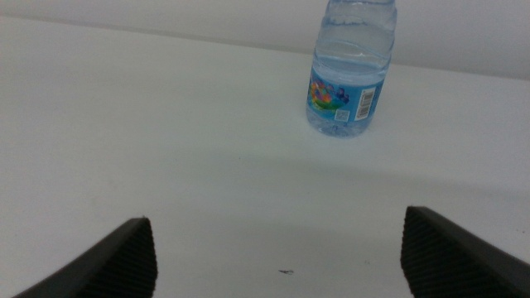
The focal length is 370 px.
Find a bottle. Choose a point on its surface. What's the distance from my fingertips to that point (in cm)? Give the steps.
Where the fingertips would meet: at (282, 251), depth: about 11.9 cm
Bottle: at (352, 69), depth: about 33.5 cm
Forward = object depth - fingertip depth = 33.5 - 11.9 = 21.6 cm
Right of the fingertips: about 7.6 cm
Down from the fingertips: about -10.4 cm
Distance = sqrt(forward^2 + right^2 + down^2) = sqrt(21.6^2 + 7.6^2 + (-10.4)^2) = 25.1 cm
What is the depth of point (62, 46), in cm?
48.8
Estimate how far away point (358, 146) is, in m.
0.373
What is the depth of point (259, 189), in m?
0.321
